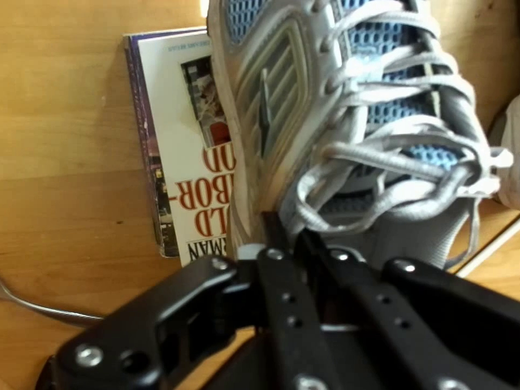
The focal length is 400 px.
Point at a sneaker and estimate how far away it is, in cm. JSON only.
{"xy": [366, 158], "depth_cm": 13.3}
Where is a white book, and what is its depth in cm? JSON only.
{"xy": [196, 149], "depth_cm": 26.6}
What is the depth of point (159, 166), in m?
0.29
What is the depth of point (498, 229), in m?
0.37
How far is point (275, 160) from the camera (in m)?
0.16
